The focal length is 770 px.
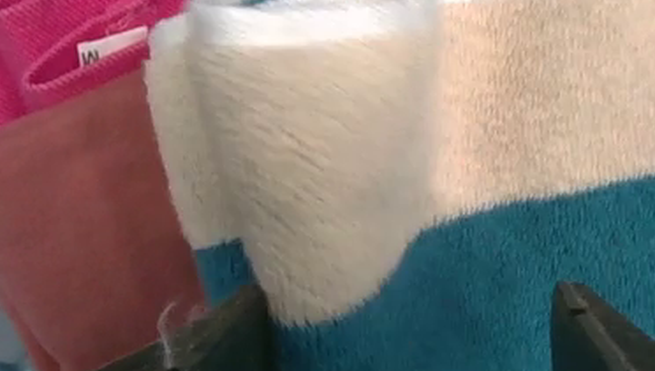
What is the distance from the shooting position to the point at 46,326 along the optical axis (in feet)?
0.640

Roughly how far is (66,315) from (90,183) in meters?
0.034

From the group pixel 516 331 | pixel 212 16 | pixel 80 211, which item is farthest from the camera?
pixel 80 211

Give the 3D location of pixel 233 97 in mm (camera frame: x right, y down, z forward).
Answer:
(-17, -16, 145)

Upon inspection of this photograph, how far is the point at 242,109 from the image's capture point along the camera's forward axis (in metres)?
0.146

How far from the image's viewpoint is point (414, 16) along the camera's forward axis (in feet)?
0.492

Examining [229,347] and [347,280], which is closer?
[229,347]

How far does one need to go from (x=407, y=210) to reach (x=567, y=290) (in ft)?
0.132

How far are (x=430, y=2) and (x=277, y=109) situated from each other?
3.8cm

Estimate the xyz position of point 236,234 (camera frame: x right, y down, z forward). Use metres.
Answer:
(-0.018, 0.010, 0.162)

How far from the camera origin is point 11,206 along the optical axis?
0.596ft

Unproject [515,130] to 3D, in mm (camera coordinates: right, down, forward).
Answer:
(40, -12, 160)

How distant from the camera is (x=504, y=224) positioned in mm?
164

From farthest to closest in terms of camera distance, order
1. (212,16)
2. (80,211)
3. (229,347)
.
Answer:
(80,211) → (212,16) → (229,347)

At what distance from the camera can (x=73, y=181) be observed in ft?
0.603

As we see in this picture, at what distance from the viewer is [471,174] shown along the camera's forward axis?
162mm

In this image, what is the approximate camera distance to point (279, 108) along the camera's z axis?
0.475 ft

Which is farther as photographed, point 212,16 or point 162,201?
point 162,201

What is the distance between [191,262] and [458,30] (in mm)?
89

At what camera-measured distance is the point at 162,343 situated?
0.113 metres

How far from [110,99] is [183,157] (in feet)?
0.099

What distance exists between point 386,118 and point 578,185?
47mm

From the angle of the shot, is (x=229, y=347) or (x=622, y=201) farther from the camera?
(x=622, y=201)
